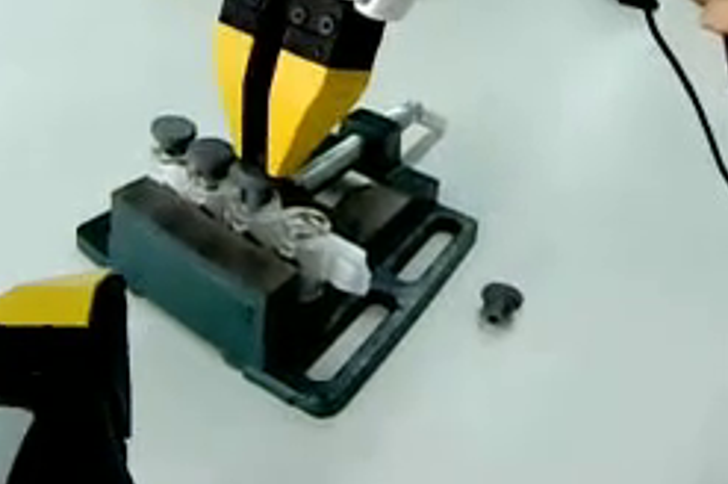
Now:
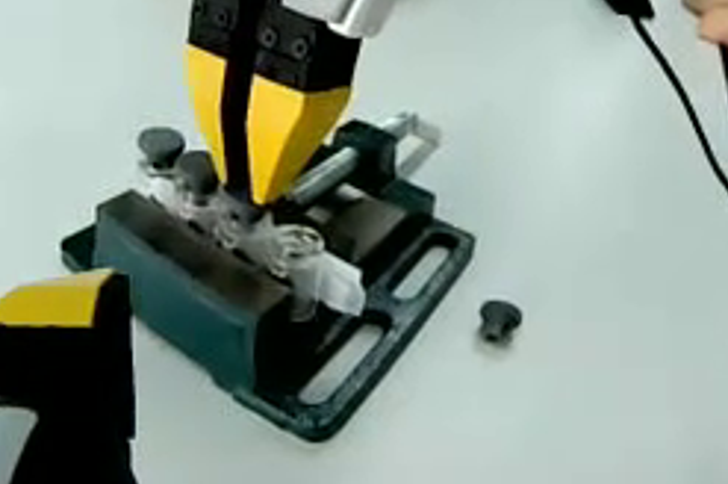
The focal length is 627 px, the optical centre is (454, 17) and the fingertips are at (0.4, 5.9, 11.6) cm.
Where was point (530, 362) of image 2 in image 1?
[531, 343]
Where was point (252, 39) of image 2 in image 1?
[281, 17]
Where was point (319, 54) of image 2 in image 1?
[344, 32]
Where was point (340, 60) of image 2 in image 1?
[363, 40]
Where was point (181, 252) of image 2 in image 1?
[193, 235]
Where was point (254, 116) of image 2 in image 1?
[278, 90]
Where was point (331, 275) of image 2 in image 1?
[337, 256]
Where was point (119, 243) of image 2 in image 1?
[133, 227]
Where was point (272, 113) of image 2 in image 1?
[295, 88]
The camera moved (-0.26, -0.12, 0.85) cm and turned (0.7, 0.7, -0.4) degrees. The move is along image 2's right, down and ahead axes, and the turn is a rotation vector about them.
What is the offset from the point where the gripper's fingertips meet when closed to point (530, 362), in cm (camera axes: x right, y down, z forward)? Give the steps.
Match in image 1: (531, 343)
Lens distortion: too large to triangulate
Depth ~ 23.4 cm
Right of the camera ~ 3.2 cm
Down from the camera ~ 14.5 cm
Offset = (right, down, depth) - fingertips = (3.2, 14.5, 23.4) - (0.4, 5.9, 11.6) = (2.8, 8.6, 11.8) cm
Between the fingers? no
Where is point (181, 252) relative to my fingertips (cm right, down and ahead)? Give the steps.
Match in image 1: (193, 235)
Lens distortion: too large to triangulate
Depth ~ 18.8 cm
Right of the camera ~ -9.3 cm
Down from the camera ~ 8.0 cm
Offset = (right, down, depth) - fingertips = (-9.3, 8.0, 18.8) - (0.4, 5.9, 11.6) = (-9.7, 2.1, 7.2) cm
Between the fingers? no
